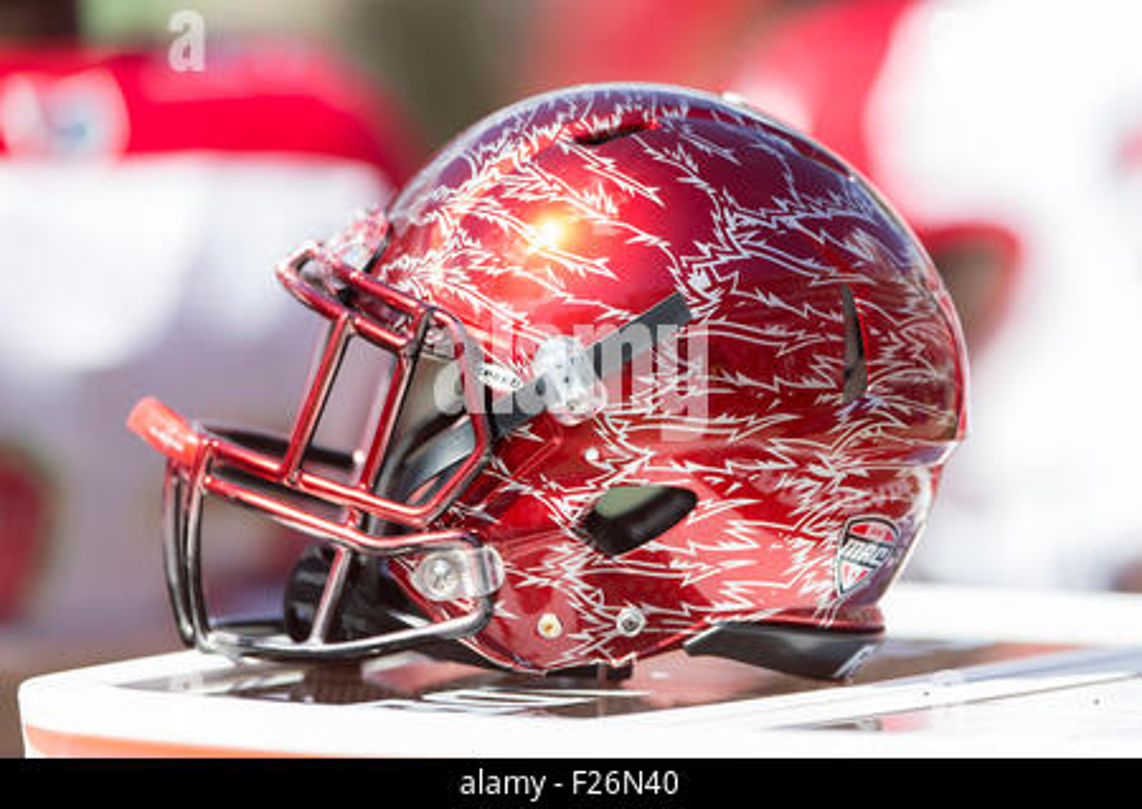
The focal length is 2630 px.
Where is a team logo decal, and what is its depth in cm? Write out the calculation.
Position in the image: (864, 551)
Endpoints: (838, 594), (881, 518)
Size in pixels = √((881 - 838)² + (594 - 518)²) = 87 px
True size ≈ 3.6 cm
Distance from the camera = focal length × true size / size in pixels = 2630 × 3.6 / 87 = 108.8 cm
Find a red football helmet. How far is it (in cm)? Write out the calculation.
Position in the image: (602, 404)
Endpoints: (168, 526), (952, 313)
Size in pixels = √((952 - 168)² + (526 - 313)²) = 812 px
True size ≈ 32.8 cm
Distance from the camera = focal length × true size / size in pixels = 2630 × 32.8 / 812 = 106.2 cm
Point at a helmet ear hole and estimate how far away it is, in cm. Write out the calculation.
Position in the image: (633, 516)
Endpoints: (582, 533), (696, 495)
Size in pixels = √((696 - 582)² + (533 - 495)²) = 120 px
True size ≈ 4.9 cm
Distance from the camera = focal length × true size / size in pixels = 2630 × 4.9 / 120 = 107.4 cm
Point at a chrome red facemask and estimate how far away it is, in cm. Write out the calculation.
Position in the image: (371, 472)
Endpoints: (173, 599), (676, 295)
Size in pixels = √((676 - 173)² + (599 - 295)²) = 588 px
True size ≈ 23.7 cm
Distance from the camera = focal length × true size / size in pixels = 2630 × 23.7 / 588 = 106.0 cm
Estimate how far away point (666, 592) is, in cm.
105.6
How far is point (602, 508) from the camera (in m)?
1.070
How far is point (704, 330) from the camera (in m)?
1.046
